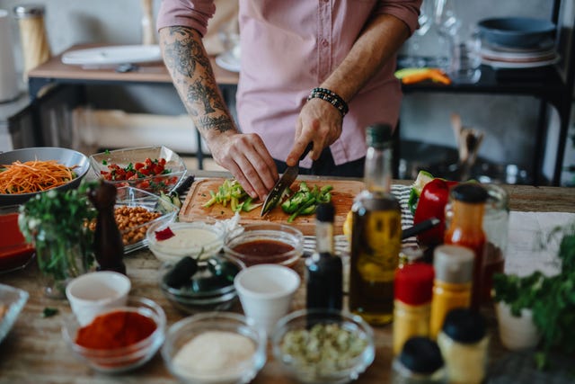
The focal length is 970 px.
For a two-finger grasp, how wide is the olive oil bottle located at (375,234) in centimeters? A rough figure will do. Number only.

7

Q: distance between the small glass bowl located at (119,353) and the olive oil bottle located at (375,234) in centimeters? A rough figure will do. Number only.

39

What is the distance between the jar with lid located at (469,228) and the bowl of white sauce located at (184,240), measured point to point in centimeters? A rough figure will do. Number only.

48

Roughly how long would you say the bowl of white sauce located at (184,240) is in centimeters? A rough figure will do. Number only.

12

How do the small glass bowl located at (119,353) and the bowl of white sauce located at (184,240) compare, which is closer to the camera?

small glass bowl

